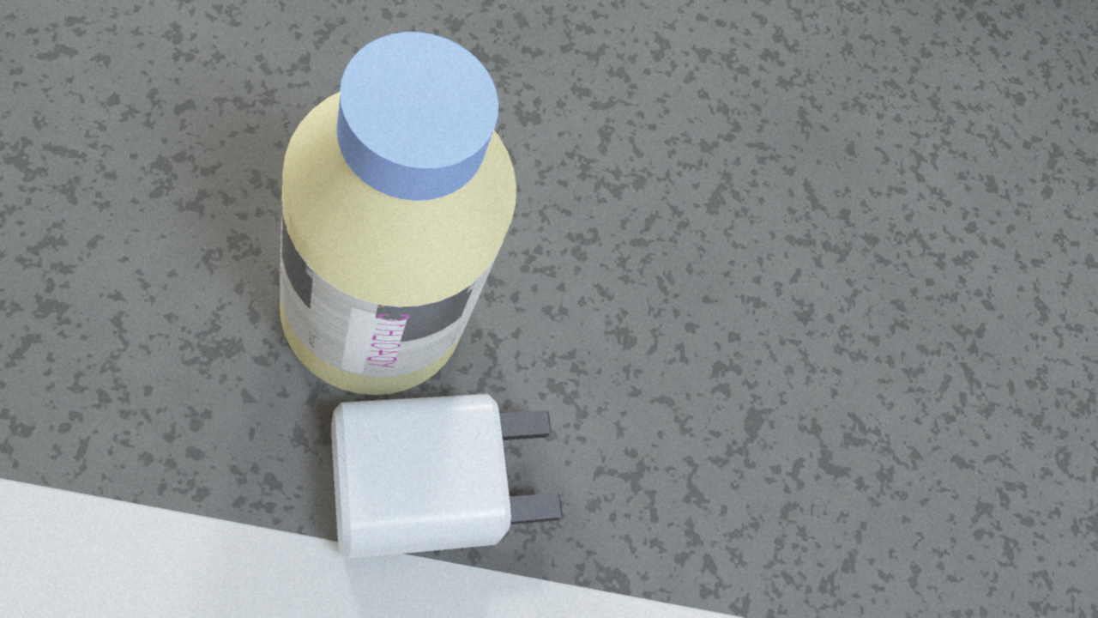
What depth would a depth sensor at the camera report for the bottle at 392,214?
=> ~220 mm
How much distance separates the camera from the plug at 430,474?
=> ~270 mm
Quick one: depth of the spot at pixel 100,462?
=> ~275 mm
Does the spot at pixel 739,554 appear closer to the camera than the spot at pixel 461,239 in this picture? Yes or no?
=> no
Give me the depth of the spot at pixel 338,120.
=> ~214 mm
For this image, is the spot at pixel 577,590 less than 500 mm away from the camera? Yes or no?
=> yes
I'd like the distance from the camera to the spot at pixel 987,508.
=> ~326 mm
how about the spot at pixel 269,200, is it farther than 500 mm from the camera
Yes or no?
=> no
